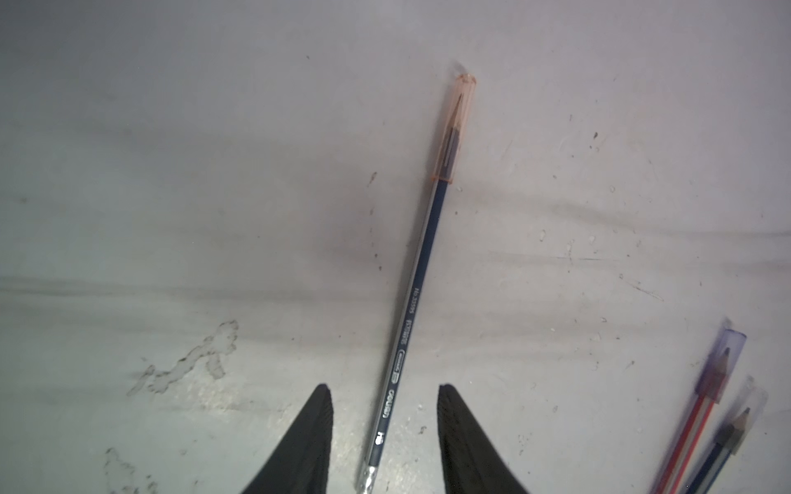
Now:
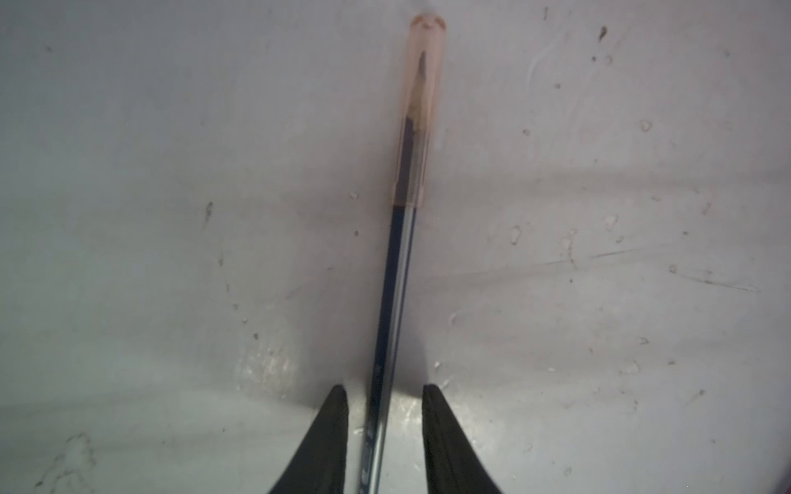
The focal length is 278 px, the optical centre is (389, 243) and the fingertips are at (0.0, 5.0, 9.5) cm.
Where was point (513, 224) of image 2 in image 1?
[542, 228]
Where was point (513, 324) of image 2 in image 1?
[534, 293]
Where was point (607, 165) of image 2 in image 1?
[592, 206]
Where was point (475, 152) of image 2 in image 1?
[527, 181]
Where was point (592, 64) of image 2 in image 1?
[589, 149]
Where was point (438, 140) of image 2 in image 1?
[510, 168]
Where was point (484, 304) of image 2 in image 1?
[520, 276]
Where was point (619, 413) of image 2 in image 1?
[588, 368]
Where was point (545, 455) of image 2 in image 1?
[543, 393]
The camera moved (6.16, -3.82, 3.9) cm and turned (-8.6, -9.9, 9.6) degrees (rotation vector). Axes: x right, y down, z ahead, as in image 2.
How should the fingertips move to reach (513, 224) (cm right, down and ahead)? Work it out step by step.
Same point in image 1: (542, 228)
Lens distortion: small
Corrected for the turn = (542, 228) rotated by (8.6, 9.9, -9.6) degrees = (608, 147)
Disparity in x = 608 - 513 = 95 px
Pixels from centre = 608 - 389 = 219 px
Depth = (focal length * move right - pixels from centre * move ahead) / disparity = (278 * 6.16 - 219 * 3.9) / 95 = (1712.48 - 854.1) / 95 = 858.38 / 95 = 9.0 cm
Right of the camera = (x - centre x) * depth / focal length = (513 - 389) * 9.0 / 278 = 4.0 cm
Down from the camera = (y - centre y) * depth / focal length = (224 - 243) * 9.0 / 278 = -0.6 cm
Offset = (right, down, depth) - fingertips = (4.0, -0.6, 9.0) - (0.0, 5.0, 9.5) = (4.0, -5.6, -0.5) cm
Between the fingers? no
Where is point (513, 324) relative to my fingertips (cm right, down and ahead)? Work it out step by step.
Same point in image 1: (534, 293)
Lens distortion: small
Corrected for the turn = (534, 293) rotated by (8.6, 9.9, -9.6) degrees = (604, 222)
Disparity in y = 222 - 324 = -102 px
Pixels from centre = 222 - 243 = -21 px
Depth = (focal length * move down - pixels from centre * move ahead) / disparity = (278 * (-3.82) - (-21) * 3.9) / (-102) = (-1061.96 - (-81.9)) / (-102) = -980.06 / (-102) = 9.6 cm
Right of the camera ~ 4.3 cm
Down from the camera ~ 2.6 cm
Offset = (right, down, depth) - fingertips = (4.3, 2.6, 9.6) - (0.0, 5.0, 9.5) = (4.3, -2.4, 0.1) cm
Between the fingers? no
